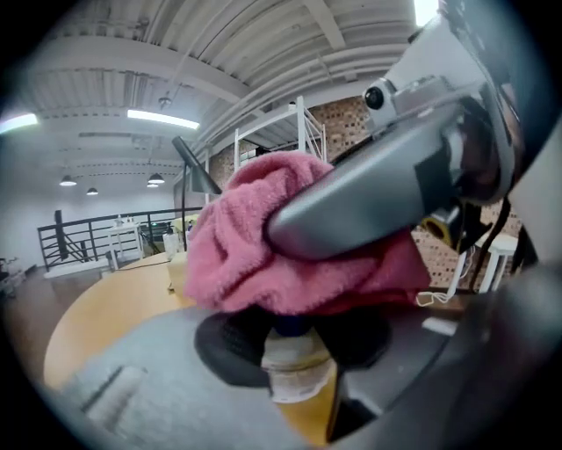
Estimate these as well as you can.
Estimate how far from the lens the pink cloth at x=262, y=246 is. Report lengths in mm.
62 mm.
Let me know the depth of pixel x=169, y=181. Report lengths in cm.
391.5 cm.
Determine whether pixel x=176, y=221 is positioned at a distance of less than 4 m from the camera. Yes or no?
Yes.
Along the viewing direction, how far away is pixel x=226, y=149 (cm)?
266.7 cm.
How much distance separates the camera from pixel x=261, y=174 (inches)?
2.9 in.
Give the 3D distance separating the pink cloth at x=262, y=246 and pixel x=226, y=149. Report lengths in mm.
3396 mm.
